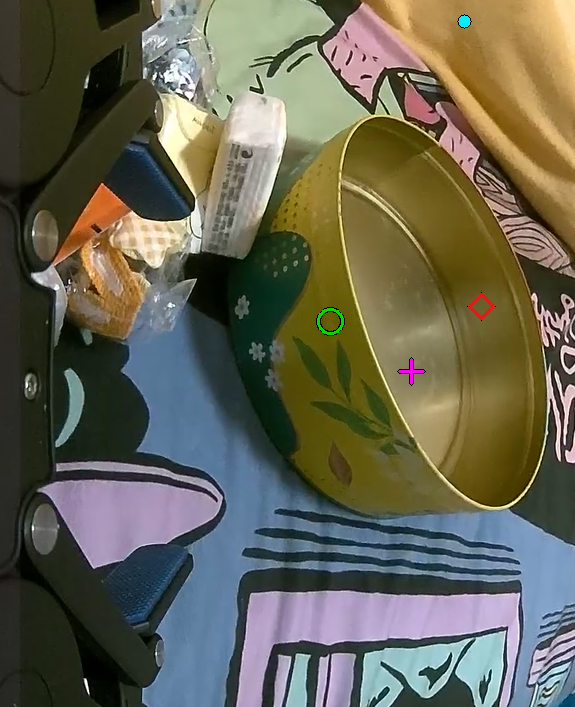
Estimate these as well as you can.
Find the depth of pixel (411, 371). 0.387 m
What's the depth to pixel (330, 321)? 0.224 m
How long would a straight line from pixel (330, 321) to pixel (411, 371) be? 0.183 m
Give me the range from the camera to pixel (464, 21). 0.477 m
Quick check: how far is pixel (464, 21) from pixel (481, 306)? 0.368 m
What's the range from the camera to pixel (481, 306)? 0.424 m
